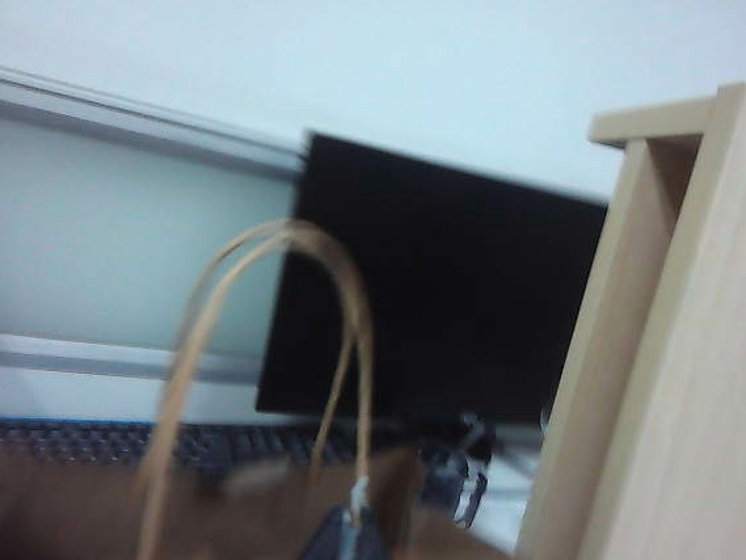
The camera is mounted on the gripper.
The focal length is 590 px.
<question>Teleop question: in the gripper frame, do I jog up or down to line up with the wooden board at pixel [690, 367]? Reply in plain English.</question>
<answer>For pointing at the wooden board at pixel [690, 367], the required vertical shift in the gripper's frame is down.</answer>
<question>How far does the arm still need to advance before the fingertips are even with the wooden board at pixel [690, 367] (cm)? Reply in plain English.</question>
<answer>Counting only the direction the gripper points, the wooden board at pixel [690, 367] is ahead of the jaw tips by 12.7 centimetres.</answer>
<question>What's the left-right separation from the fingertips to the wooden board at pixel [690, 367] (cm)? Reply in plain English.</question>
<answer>The side-to-side move that centers the gripper on the wooden board at pixel [690, 367] is 11.7 centimetres to the right.</answer>
